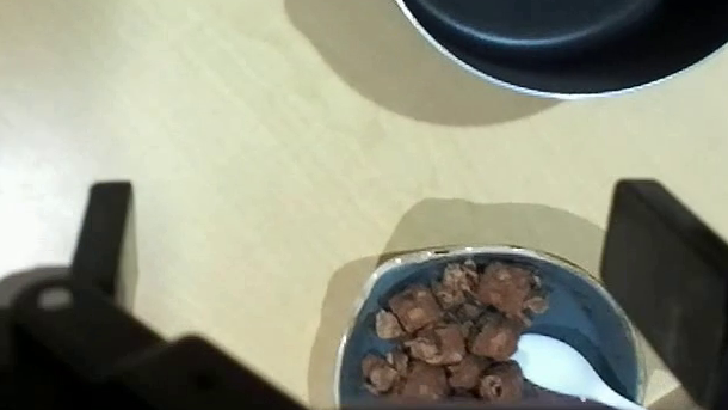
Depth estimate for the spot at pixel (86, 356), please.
10.1 cm.
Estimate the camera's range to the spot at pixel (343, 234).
55.5 cm.
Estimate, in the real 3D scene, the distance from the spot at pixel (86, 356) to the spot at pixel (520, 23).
44.3 cm.
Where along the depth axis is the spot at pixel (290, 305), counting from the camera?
57.0 cm.
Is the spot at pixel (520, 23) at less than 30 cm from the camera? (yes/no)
No.
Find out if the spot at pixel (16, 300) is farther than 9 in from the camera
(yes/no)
No.
